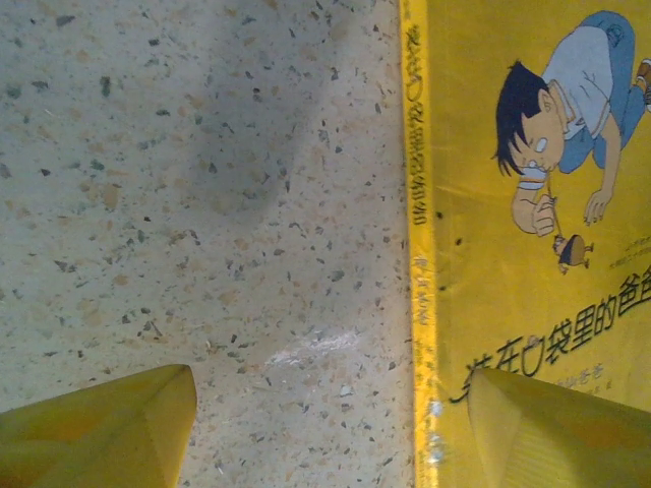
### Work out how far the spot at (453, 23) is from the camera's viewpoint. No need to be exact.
Around 5 in.

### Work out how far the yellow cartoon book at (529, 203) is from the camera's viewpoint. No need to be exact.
Around 5 in.

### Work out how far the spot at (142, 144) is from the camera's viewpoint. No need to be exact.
Around 4 in.

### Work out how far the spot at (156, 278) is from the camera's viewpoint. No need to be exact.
Around 4 in.

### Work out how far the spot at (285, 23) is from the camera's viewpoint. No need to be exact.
Around 4 in.

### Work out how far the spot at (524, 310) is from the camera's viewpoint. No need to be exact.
Around 6 in.

